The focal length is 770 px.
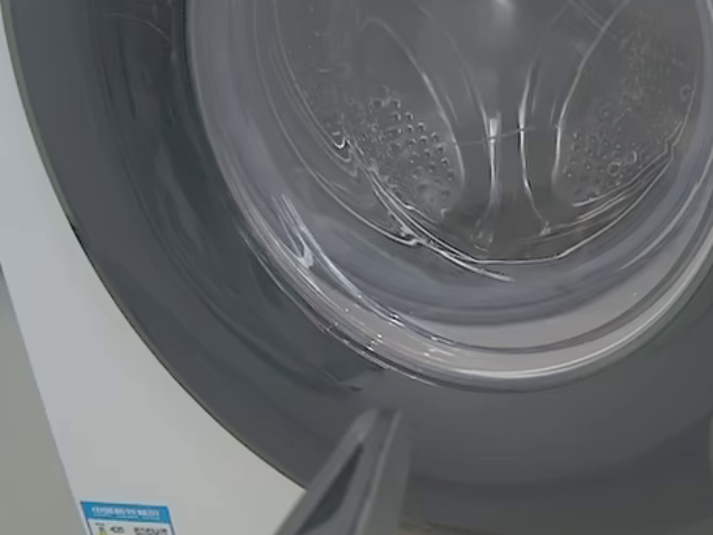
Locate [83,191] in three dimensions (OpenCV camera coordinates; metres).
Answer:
(-0.148, -0.041, 0.495)

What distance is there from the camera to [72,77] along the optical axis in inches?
18.41

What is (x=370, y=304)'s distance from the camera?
1.609ft

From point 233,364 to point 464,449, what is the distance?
155 mm

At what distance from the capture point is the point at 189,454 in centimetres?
59.7

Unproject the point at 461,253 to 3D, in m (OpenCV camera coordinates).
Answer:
(0.067, -0.010, 0.492)

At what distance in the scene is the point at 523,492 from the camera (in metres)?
0.395

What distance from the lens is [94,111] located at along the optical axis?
1.557ft

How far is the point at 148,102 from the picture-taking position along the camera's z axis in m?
0.477

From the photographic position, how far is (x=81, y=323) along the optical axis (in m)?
0.568

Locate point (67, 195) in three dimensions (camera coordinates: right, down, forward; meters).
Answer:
(-0.158, -0.039, 0.500)

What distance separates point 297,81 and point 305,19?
0.116 feet

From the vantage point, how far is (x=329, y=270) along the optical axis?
0.498 metres

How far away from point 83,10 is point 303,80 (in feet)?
0.368

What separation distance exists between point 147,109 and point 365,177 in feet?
0.403

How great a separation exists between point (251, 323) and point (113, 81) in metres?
0.150

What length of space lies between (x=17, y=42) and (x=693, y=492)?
1.377ft

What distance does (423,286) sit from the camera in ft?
1.605
